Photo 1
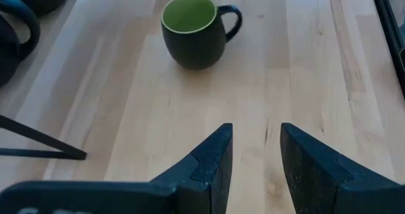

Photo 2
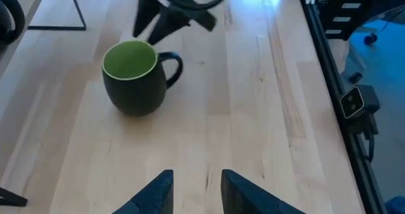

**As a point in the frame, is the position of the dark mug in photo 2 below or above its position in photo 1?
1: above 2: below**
2

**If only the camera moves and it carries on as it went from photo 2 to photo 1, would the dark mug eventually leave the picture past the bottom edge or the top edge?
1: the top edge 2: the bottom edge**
1

